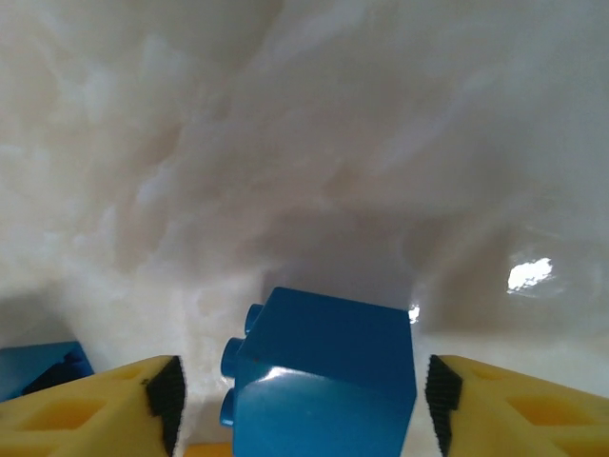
<question>distance left right from fingers to the blue lego located at (322, 367), in cm?</question>
<answer>0.3 centimetres to the right</answer>
<question>need the TCP aimed at the blue lego located at (322, 367), camera frame up or down?</question>
<answer>up</answer>
<question>Depth to the blue lego located at (322, 367), please. In cm, please.</question>
<answer>7.9 centimetres</answer>
